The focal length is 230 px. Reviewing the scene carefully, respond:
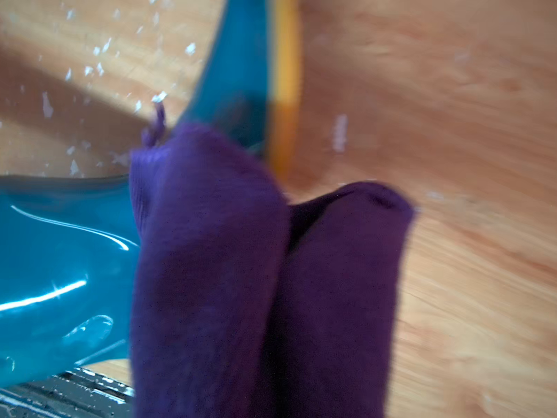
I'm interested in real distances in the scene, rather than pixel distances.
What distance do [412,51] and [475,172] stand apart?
108mm

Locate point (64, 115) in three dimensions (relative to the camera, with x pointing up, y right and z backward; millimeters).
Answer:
(78, -191, -192)

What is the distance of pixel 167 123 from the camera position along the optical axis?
196 millimetres

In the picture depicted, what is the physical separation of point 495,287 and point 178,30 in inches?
13.67

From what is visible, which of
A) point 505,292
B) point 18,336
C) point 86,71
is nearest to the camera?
point 18,336

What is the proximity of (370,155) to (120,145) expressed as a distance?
8.64 inches

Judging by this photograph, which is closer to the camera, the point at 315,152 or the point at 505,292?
the point at 315,152

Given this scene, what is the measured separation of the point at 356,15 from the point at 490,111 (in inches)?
5.16

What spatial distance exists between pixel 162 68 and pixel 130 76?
0.03 meters

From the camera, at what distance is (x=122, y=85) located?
0.19 metres

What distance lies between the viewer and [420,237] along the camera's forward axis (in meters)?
0.22

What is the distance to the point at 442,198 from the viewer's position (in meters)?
0.21

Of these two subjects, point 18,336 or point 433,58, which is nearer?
point 18,336

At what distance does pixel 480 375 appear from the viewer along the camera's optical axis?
0.24 m

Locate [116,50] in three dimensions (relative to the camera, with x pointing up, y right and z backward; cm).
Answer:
(12.4, -13.7, -18.6)

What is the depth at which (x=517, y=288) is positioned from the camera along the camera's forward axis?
23.0 cm

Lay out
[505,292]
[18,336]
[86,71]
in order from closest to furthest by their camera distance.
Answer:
[18,336] < [86,71] < [505,292]

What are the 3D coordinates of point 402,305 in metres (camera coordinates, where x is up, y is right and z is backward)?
(-0.084, 0.115, -0.230)

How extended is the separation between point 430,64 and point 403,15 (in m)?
0.04

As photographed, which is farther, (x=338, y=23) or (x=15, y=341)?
(x=338, y=23)

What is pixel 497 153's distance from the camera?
210 millimetres

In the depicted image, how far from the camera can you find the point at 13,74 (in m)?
0.19

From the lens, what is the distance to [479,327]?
0.774ft
